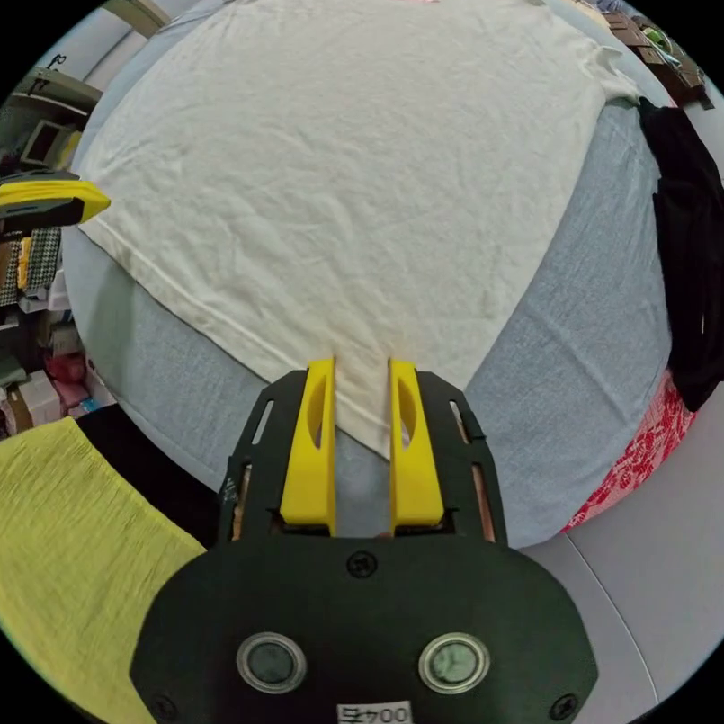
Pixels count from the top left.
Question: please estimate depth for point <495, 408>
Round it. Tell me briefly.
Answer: 24 cm from the camera.

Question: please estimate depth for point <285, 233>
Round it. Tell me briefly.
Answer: 21 cm from the camera.

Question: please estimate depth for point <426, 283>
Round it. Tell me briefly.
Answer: 21 cm from the camera.

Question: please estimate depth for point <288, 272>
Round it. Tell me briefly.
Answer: 22 cm from the camera.

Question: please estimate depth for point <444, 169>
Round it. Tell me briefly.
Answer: 19 cm from the camera.

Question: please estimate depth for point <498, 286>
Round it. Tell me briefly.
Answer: 21 cm from the camera.

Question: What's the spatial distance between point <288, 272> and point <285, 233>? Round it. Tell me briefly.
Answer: Estimated: 4 cm.

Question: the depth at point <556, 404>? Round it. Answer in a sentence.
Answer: I'd say 23 cm.

